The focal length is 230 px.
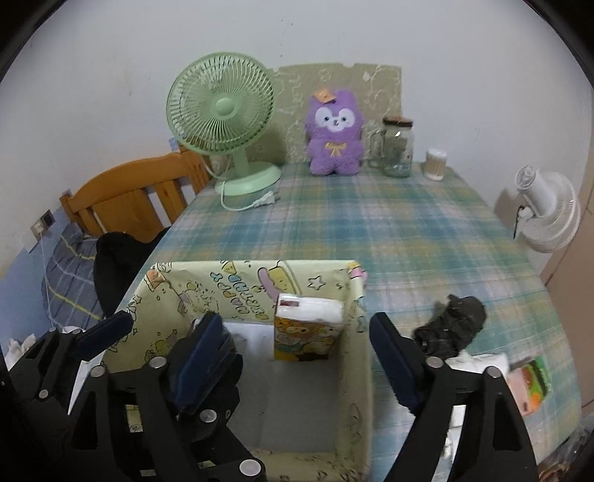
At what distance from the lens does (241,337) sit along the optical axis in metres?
0.227

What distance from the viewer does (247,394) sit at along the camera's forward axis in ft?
0.606

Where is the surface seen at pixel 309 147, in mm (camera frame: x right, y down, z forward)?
(35, -260, 509)

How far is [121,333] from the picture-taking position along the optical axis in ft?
0.414

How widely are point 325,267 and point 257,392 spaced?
0.134m

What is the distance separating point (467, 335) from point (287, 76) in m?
0.631

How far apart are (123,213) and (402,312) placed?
3.299 ft

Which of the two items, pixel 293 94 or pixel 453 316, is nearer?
pixel 453 316

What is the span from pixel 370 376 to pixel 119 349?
0.628 ft

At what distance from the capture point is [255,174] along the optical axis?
536mm

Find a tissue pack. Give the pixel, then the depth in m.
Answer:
[308, 329], 0.164 m

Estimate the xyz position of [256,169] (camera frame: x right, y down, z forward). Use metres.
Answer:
(-0.099, -0.219, 0.553)

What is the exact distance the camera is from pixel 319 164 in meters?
0.508

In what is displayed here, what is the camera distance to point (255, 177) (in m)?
0.522

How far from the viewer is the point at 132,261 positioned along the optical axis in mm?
677

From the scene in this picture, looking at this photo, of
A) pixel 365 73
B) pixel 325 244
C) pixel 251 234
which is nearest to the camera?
pixel 325 244

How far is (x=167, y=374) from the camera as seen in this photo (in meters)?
0.065

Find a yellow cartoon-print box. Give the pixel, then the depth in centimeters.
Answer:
(223, 289), 20.0 centimeters

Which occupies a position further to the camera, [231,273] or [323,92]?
[323,92]
